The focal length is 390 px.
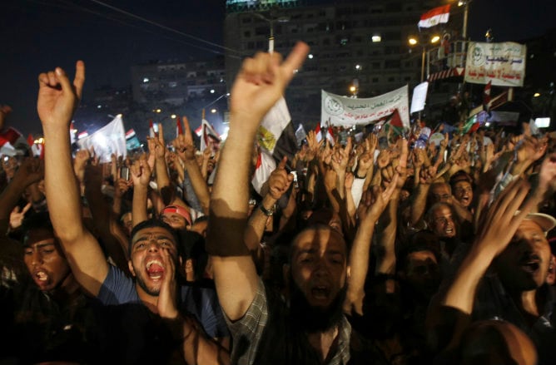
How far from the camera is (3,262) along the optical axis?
230cm

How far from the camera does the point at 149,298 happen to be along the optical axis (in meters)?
2.52

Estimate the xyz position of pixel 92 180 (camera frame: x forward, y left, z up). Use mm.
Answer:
(3648, 1716, 15)

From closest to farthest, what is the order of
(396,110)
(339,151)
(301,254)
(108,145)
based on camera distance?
(301,254), (339,151), (108,145), (396,110)

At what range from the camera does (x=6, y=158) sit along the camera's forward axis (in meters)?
12.6

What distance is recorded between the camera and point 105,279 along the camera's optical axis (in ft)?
8.30

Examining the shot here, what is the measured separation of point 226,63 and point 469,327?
3120 inches

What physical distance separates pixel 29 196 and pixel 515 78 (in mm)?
24053

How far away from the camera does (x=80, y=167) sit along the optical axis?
15.6 ft

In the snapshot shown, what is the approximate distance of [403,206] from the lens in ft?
17.1

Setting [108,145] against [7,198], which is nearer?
[7,198]

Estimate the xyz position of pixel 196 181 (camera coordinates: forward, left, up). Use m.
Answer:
(4.46, 0.92, 0.01)

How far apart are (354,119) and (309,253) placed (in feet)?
31.1

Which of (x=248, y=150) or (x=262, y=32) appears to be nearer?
(x=248, y=150)

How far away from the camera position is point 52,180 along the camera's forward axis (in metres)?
2.34

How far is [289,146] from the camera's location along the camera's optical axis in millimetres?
5320

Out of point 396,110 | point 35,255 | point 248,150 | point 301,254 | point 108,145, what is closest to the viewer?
point 248,150

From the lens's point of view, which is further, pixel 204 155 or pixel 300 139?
pixel 300 139

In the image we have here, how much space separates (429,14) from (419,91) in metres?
14.9

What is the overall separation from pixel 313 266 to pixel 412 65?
7694cm

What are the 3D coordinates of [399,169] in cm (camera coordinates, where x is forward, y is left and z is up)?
(381, -117, 13)

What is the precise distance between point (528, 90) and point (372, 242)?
40896mm

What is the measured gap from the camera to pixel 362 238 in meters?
2.81
